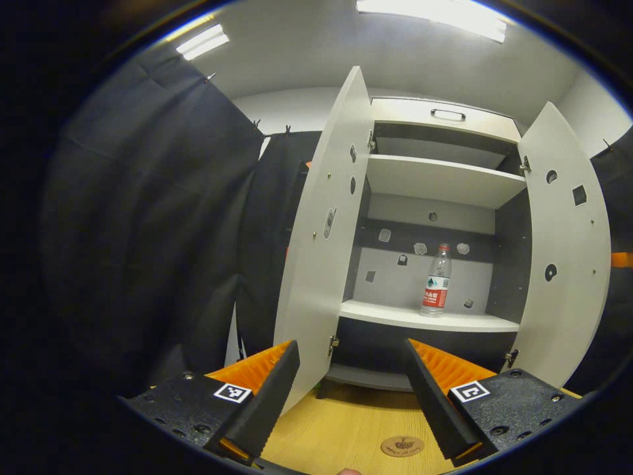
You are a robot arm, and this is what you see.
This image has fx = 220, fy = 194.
How far away does the red label near (x=436, y=280) sit from the point where this was shot, in millimeters? Roughly is fine. Answer: 465mm.
The point at (x=277, y=117) vs the point at (x=326, y=153): is the first one nearer the camera? Answer: No.
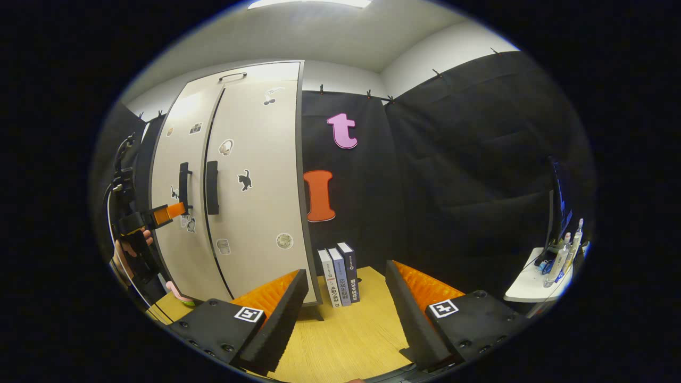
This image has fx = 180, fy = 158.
How far away does the book spines near (x=340, y=274) sit from the point where this was shot, in millimeters? Roughly is fine. Answer: 493mm.
The point at (x=276, y=289) vs the point at (x=244, y=281): is the first one nearer the camera? Answer: Yes.
